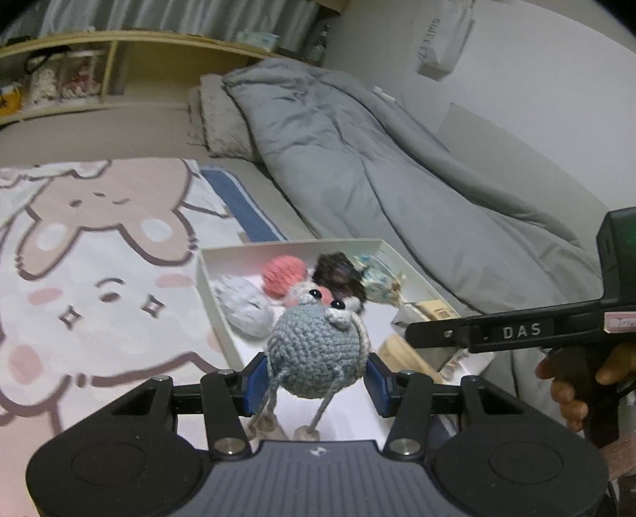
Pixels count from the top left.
### Please tell me the depth of the point at (226, 354) as seen from the camera. In inches, please. Just the number.
11.0

### Report the point-to-point distance between the point at (305, 170) and the point at (485, 298). In inches, please. Just the number.
17.5

### please estimate depth for the point at (344, 427)
In inches, please. Just the number.
10.4

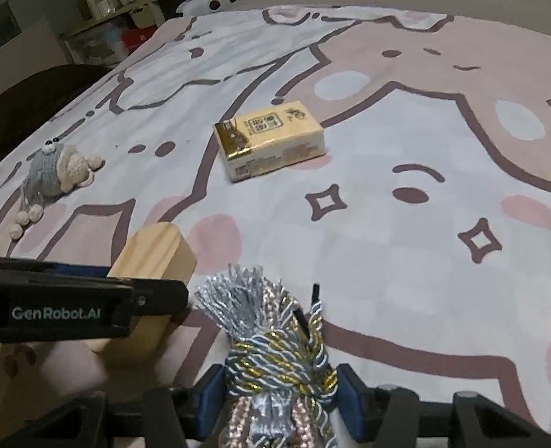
### Please tell me the depth of the point at (150, 97) as seen from the camera. In inches, please. Just the number.
16.3

### Report the point-to-point distance between the point at (401, 130) and the point at (505, 141). In inches, please. Just the number.
3.4

### please estimate depth for the point at (283, 409)
In inches, please. Just the number.
4.2

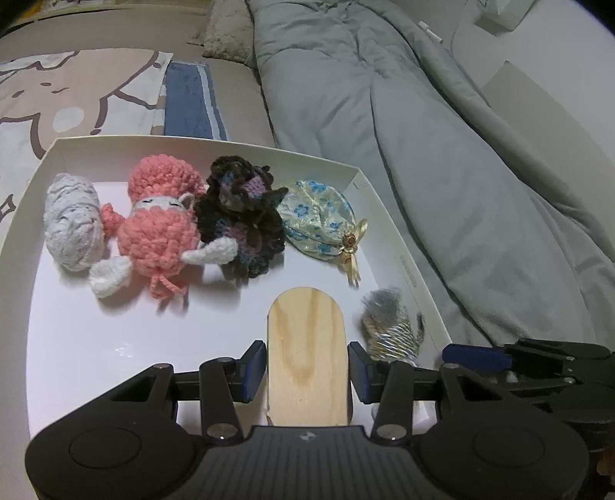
### Please tell me the depth of the point at (225, 479) as seen from the camera. In inches, please. Just the number.
1.8

### Report the point-to-point distance between the point at (197, 354) and the point at (278, 128). In inches, please. Just the number.
13.2

### please estimate depth for the point at (247, 271)
In inches, please. Just the number.
8.2

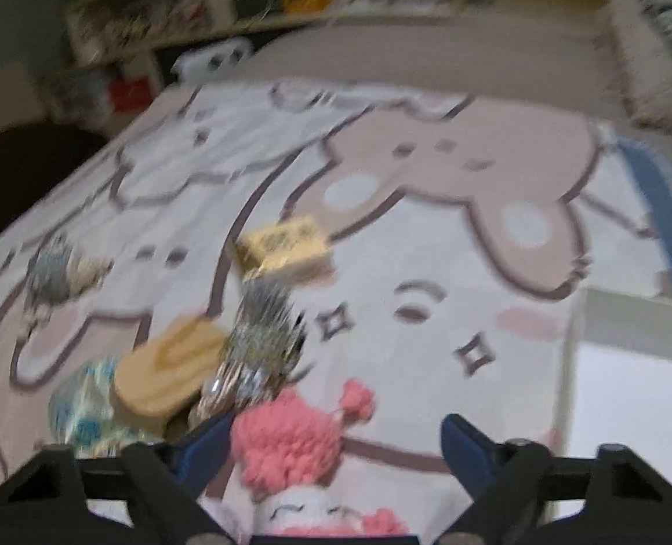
### Please tell me the depth of the point at (329, 438) as seen from the camera. In inches, please. Just the number.
8.4

### Report the point-to-point distance between the point at (185, 46) and the point at (404, 76). In inches, please. Just the number.
36.4

### please estimate depth for the point at (404, 76)
In inches, please. Just the number.
26.5

